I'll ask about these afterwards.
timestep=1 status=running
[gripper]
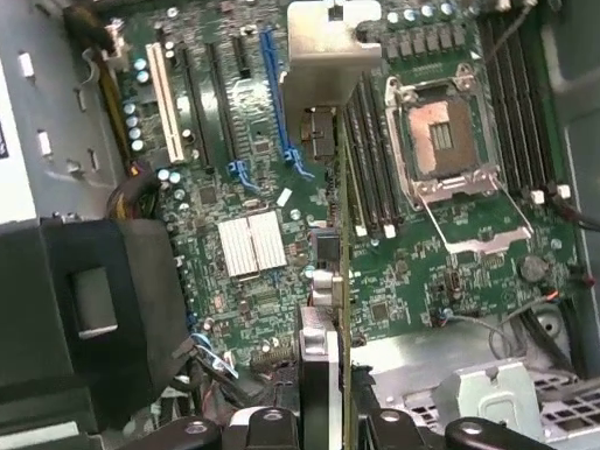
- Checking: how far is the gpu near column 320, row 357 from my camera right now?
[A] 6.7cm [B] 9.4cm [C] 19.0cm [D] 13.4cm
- D
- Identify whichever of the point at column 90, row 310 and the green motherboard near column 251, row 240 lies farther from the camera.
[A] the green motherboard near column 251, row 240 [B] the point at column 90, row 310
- A
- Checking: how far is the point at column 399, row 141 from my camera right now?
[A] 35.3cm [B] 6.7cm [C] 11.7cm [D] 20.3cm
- A
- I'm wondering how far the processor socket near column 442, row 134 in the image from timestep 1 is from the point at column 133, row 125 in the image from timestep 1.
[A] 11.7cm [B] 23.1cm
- B
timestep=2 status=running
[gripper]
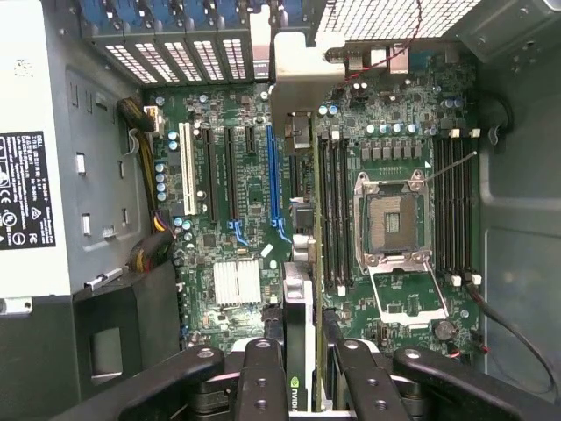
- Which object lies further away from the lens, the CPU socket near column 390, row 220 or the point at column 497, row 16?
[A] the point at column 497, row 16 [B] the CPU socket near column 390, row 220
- B
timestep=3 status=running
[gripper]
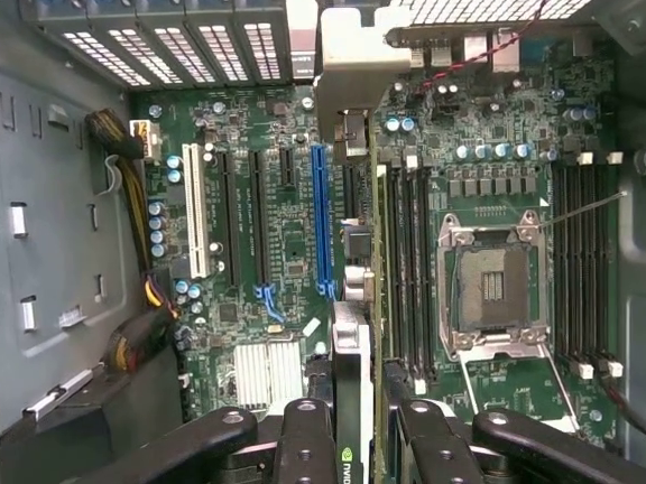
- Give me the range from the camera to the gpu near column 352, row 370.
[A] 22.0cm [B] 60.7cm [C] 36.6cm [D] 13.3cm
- D
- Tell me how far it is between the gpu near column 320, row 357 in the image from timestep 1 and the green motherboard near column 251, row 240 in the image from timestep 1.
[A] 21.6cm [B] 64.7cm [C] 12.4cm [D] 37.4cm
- A
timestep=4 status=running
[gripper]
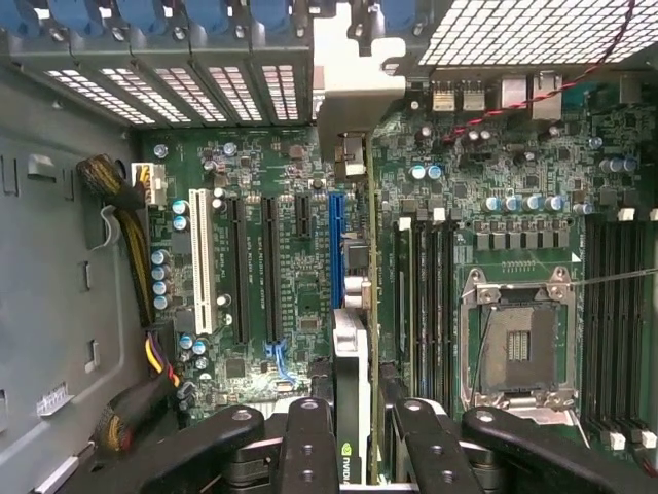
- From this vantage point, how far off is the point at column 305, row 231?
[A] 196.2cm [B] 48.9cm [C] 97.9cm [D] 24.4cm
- D
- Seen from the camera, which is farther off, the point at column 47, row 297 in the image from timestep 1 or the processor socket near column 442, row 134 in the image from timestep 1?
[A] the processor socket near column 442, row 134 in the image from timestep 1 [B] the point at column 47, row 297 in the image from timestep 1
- A
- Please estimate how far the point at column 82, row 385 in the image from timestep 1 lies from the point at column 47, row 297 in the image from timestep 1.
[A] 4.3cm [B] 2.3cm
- A
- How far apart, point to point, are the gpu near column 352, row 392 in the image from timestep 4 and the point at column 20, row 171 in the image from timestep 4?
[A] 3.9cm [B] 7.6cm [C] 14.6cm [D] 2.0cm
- C
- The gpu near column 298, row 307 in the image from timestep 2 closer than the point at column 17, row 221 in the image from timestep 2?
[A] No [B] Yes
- B
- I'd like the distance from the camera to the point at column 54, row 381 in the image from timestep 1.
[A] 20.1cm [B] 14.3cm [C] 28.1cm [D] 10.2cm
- A
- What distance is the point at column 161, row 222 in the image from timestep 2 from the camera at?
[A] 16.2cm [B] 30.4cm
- B
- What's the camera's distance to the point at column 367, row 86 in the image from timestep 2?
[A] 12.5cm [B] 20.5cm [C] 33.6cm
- C
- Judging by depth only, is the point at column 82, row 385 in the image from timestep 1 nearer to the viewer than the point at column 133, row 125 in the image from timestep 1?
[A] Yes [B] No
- A
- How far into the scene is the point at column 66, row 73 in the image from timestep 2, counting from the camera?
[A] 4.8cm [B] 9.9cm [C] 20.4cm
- C
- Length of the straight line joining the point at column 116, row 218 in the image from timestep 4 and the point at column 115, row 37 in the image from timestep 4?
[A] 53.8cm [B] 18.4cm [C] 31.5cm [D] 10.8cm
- D
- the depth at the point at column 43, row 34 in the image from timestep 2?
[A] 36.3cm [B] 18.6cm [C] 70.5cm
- B
